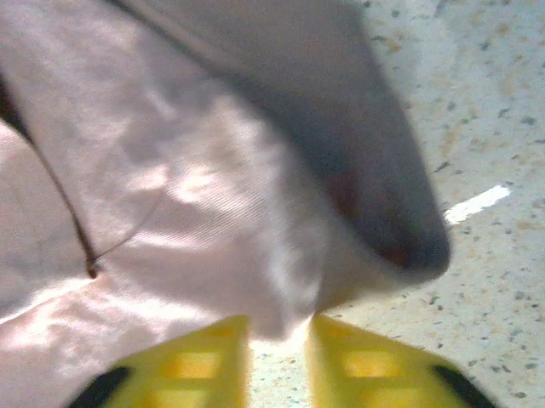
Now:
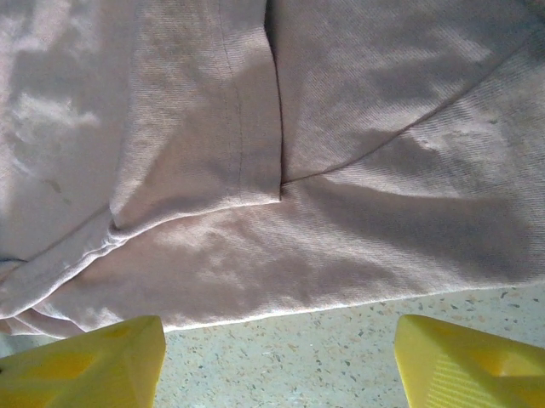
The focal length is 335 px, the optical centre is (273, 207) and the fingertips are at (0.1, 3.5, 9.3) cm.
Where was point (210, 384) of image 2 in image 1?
out of view
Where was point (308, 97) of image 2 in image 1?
[78, 173]
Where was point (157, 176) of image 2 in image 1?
out of view
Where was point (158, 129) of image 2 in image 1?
out of view
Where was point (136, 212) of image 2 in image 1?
out of view
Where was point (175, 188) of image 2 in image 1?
out of view
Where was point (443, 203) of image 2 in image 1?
[222, 252]
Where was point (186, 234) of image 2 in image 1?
[27, 334]
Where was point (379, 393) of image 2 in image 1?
out of view
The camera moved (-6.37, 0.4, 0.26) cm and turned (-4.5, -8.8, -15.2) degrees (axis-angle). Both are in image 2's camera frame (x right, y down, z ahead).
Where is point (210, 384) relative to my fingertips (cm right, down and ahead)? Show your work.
Match in image 1: out of view, so can't triangulate
Depth by eye ≈ 25.5 cm
Right of the camera ≈ -4.9 cm
Down from the camera ≈ 13.7 cm
From the fingertips = (right, down, depth) − fingertips = (-4.9, 13.7, 25.5) − (0.1, 3.5, 9.3) = (-5.0, 10.2, 16.2) cm
Between the fingers? no
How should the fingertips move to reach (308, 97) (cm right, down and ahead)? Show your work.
Match in image 1: (78, 173)
Lens distortion: small
Without the rotation = (78, 173) rotated by (4.5, 8.8, 15.2) degrees = (156, 109)
Parallax in x = 156 − 308 = -152 px
Pixels from centre = 156 − 273 = -117 px
Depth = (focal length × move right − pixels from centre × move ahead) ÷ parallax = (335 × (-6.37) − (-117) × 0.26) ÷ (-152) = (-2133.95 − (-30.42)) ÷ (-152) = -2103.53 ÷ (-152) = 13.8 cm
Right of the camera = (x − centre x) × depth ÷ focal length = (308 − 273) × 13.8 ÷ 335 = 1.4 cm
Down from the camera = (y − centre y) × depth ÷ focal length = (97 − 207) × 13.8 ÷ 335 = -4.5 cm
From the fingertips = (right, down, depth) − fingertips = (1.4, -4.5, 13.8) − (0.1, 3.5, 9.3) = (1.3, -8.0, 4.5) cm
Between the fingers? no
